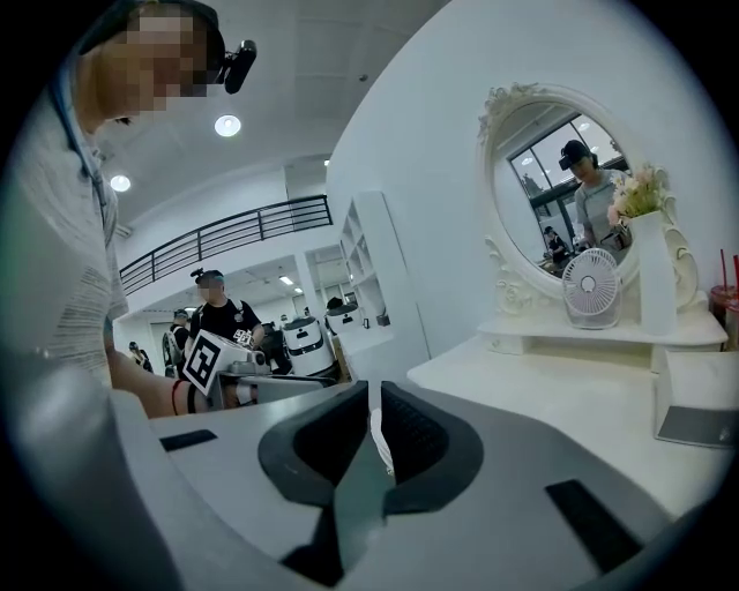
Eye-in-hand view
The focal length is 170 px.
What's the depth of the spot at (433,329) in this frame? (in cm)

117.4 cm.

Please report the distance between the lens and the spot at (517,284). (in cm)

50.9 cm.

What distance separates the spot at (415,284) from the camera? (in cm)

125.7 cm.

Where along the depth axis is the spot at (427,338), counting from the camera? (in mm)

1285 mm.

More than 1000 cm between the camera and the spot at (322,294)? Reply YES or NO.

NO.

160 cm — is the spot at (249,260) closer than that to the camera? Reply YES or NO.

NO.

